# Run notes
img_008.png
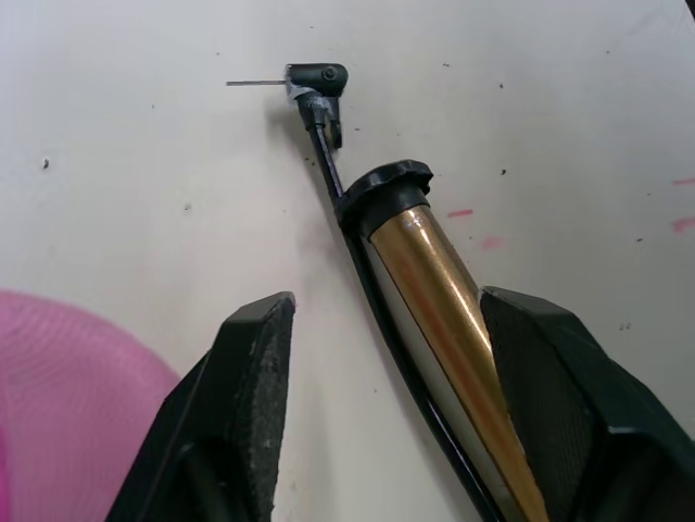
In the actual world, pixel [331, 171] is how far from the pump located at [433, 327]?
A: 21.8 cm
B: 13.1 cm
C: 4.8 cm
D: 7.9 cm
D

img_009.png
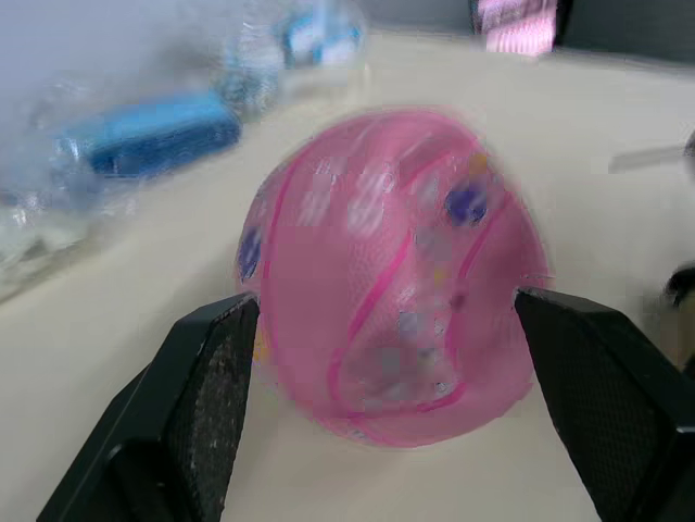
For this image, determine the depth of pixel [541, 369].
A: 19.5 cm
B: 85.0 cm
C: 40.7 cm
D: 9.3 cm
D

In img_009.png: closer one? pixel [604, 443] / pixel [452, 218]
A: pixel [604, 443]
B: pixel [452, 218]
A

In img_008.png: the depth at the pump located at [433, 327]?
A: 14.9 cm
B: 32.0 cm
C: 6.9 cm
A

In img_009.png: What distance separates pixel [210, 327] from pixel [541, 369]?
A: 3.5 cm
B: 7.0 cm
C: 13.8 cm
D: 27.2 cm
B

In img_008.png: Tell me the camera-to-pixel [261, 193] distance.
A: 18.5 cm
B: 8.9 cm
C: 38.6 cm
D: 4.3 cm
A

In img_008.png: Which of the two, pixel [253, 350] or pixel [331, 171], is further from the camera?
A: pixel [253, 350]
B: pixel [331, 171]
B

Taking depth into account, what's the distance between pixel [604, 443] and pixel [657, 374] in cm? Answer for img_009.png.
1.6 cm

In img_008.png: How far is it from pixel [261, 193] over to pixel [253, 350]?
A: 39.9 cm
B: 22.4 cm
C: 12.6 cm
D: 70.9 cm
C

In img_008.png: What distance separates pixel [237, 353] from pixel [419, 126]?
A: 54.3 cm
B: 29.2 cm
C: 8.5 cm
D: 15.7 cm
D

